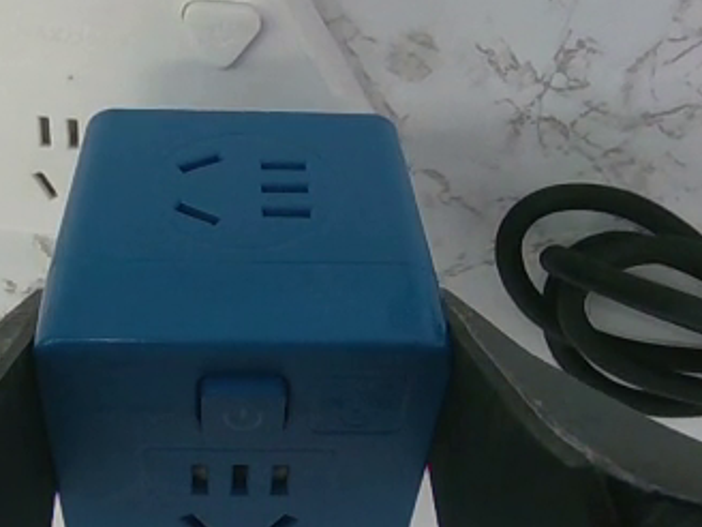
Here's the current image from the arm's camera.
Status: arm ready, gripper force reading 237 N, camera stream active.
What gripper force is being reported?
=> The reported gripper force is 237 N.
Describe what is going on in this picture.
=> A blue cube with power sockets on its top and front sits between the dark fingers of a gripper. Behind it is a white item with socket slots, and a coiled black cable lies to the right. The surface underneath is white with a marble-like pattern.
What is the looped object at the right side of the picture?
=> It is a coiled black cable.
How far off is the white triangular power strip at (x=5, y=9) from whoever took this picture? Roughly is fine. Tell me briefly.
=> Somewhere near 16 centimetres.
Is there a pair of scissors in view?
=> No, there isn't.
